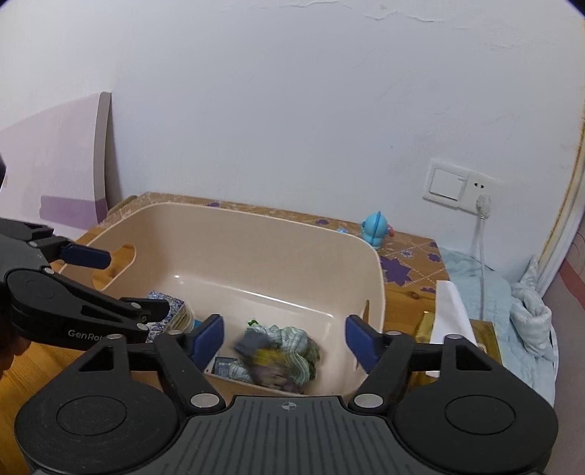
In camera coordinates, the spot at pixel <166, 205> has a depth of 33.7 centimeters.
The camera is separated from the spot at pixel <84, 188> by 59.2 centimeters.
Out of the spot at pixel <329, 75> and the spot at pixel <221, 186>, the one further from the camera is the spot at pixel <221, 186>.
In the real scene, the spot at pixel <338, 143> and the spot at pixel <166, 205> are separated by 35.1 centimeters, point to point.
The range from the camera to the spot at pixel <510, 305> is 39.1 centimeters.
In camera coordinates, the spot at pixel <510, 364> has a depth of 34.5 centimeters.
